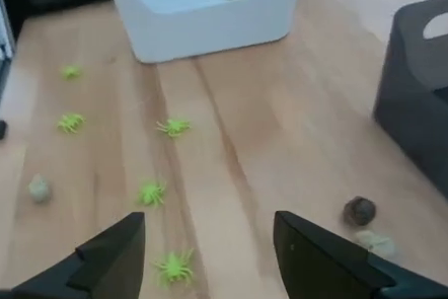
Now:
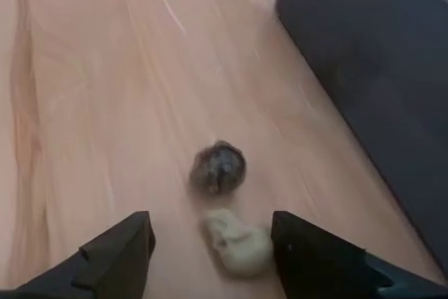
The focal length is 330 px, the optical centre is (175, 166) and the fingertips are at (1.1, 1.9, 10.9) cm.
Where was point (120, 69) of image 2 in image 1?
[286, 158]
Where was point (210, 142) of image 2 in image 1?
[352, 197]
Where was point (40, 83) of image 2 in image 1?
[245, 168]
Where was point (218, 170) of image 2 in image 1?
[360, 211]
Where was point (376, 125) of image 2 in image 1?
out of view
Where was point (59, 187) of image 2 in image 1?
[270, 222]
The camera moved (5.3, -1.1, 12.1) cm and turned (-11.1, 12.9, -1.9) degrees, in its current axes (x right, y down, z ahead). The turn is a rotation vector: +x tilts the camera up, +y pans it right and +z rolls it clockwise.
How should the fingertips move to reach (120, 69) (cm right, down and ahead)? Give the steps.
In image 1: (286, 158)
Lens distortion: small
Corrected for the turn = (286, 158) rotated by (11.1, -12.9, 1.9) degrees = (210, 97)
Parallax in x = 210 - 120 = 90 px
Pixels from centre = 210 - 175 = 35 px
Depth = (focal length * move right - pixels from centre * move ahead) / parallax = (330 * 5.3 - 35 * 12.1) / 90 = (1749 - 423.5) / 90 = 1325.5 / 90 = 14.7 cm
Right of the camera = (x - centre x) * depth / focal length = (120 - 175) * 14.7 / 330 = -2.5 cm
Down from the camera = (y - centre y) * depth / focal length = (69 - 166) * 14.7 / 330 = -4.3 cm
From the fingertips = (right, down, depth) - fingertips = (-2.5, -4.3, 14.7) - (1.1, 1.9, 10.9) = (-3.6, -6.2, 3.8) cm
Between the fingers? no
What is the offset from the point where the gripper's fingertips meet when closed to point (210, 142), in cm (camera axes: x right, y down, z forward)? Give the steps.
In image 1: (352, 197)
Lens distortion: small
Corrected for the turn = (352, 197) rotated by (11.1, -12.9, 1.9) degrees = (265, 137)
Parallax in x = 265 - 210 = 55 px
Pixels from centre = 265 - 175 = 90 px
Depth = (focal length * move right - pixels from centre * move ahead) / parallax = (330 * 5.3 - 90 * 12.1) / 55 = (1749 - 1089) / 55 = 660 / 55 = 12.0 cm
Right of the camera = (x - centre x) * depth / focal length = (210 - 175) * 12.0 / 330 = 1.3 cm
Down from the camera = (y - centre y) * depth / focal length = (142 - 166) * 12.0 / 330 = -0.9 cm
From the fingertips = (right, down, depth) - fingertips = (1.3, -0.9, 12.0) - (1.1, 1.9, 10.9) = (0.2, -2.8, 1.1) cm
Between the fingers? no
